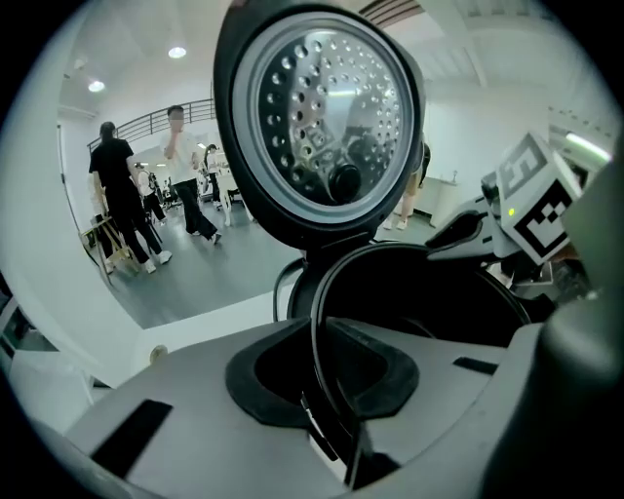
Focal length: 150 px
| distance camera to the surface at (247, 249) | 1.62m. |
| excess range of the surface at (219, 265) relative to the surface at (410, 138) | 1.22m. |
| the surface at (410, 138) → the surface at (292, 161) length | 0.19m. |
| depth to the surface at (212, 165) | 2.98m. |
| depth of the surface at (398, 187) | 0.20m. |
